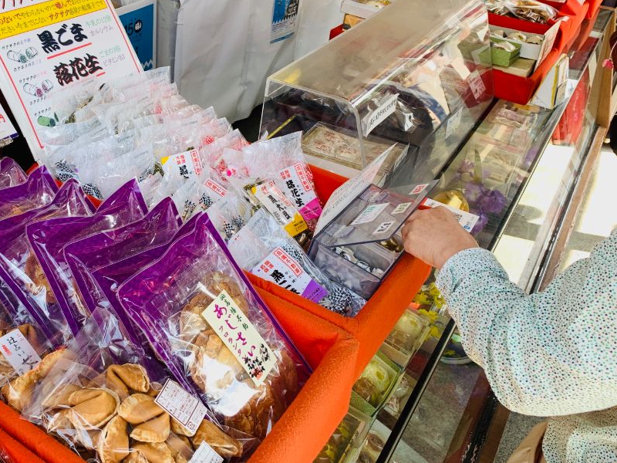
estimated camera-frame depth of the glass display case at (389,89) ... 1.64 metres.
